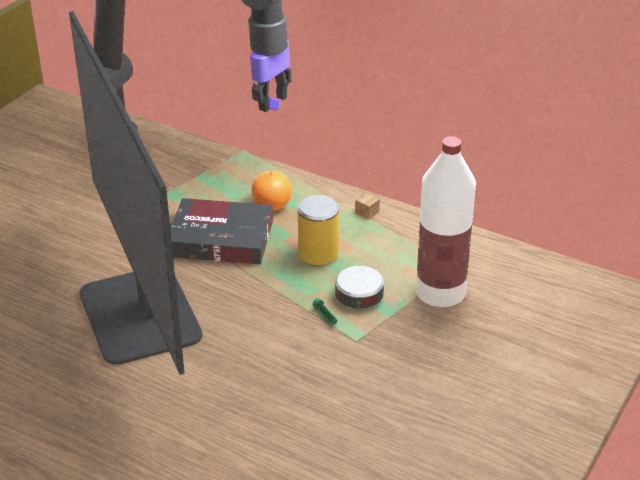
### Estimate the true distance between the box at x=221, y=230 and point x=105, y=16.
Around 0.5 metres.

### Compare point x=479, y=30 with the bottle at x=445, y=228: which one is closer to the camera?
The bottle at x=445, y=228 sits closer.

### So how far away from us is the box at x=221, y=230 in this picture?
2.2 metres or so.

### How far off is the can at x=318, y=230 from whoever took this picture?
2.1 metres or so.

